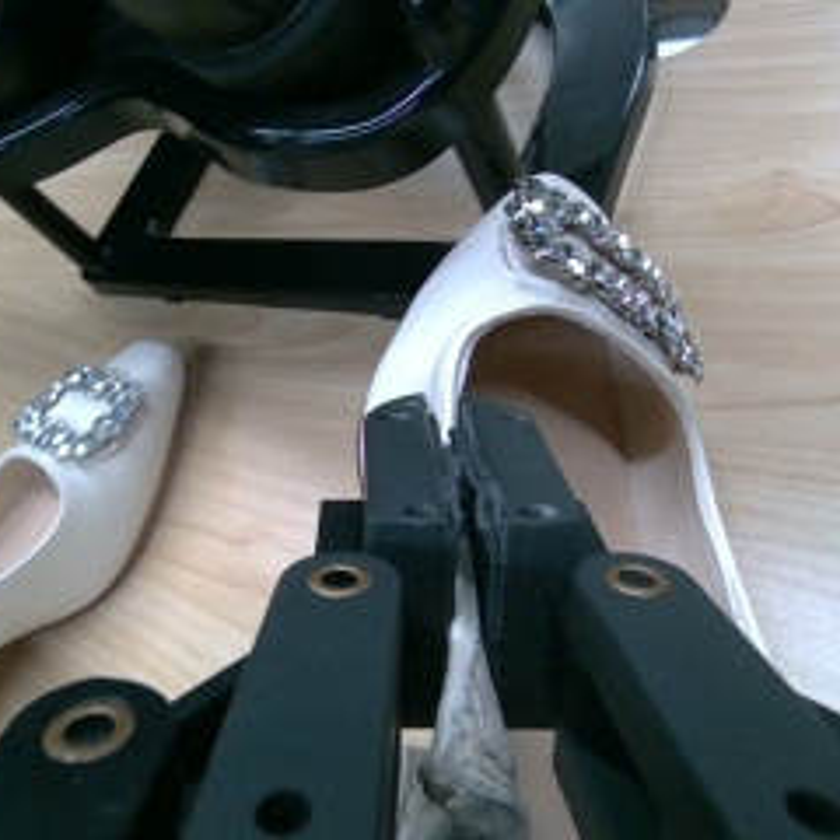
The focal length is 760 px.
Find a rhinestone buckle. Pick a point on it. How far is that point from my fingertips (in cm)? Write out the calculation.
Where the fingertips would meet: pixel (439, 463), depth ≈ 11.2 cm
Rhinestone buckle: pixel (78, 414), depth ≈ 29.4 cm
Forward = object depth - fingertip depth = 29.4 - 11.2 = 18.2 cm
Right of the fingertips ≈ -12.5 cm
Down from the fingertips ≈ -0.8 cm
Total distance = √(forward² + right² + down²) = √(18.2² + (-12.5)² + (-0.8)²) = 22.1 cm
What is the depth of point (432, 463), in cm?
9.0
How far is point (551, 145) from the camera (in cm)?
29.2
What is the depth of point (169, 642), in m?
0.275
